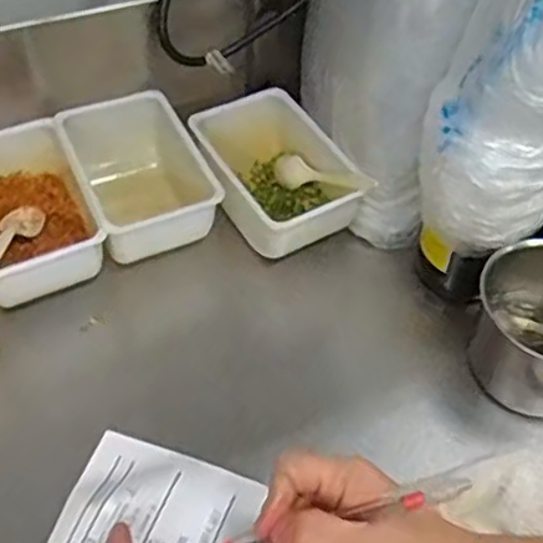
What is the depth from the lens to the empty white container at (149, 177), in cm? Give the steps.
Opposite edges: (114, 98), (175, 249)
Real size across the line of sight: about 12.8 cm
Apparent size = sqrt((175 - 114)^2 + (249 - 98)^2) = 163 px
Focal length: about 760 px
Distance from the camera = focal length * real size / apparent size = 760 * 12.8 / 163 = 59.7 cm
